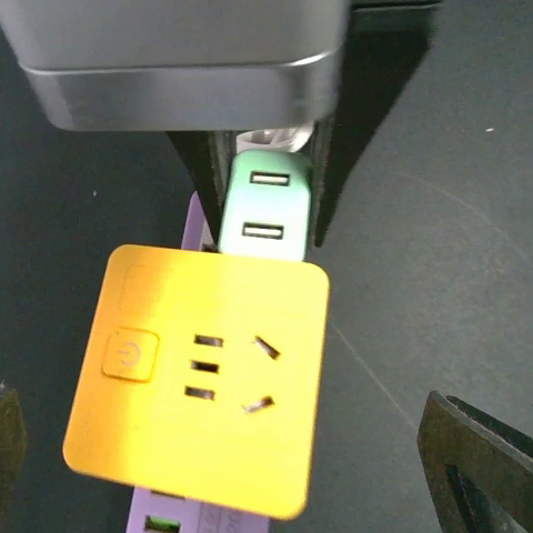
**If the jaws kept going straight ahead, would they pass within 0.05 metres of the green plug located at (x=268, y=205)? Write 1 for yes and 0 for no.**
1

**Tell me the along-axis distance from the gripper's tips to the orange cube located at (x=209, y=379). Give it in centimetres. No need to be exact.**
1 centimetre.

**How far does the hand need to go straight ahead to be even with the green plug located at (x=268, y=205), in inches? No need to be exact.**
2 inches.

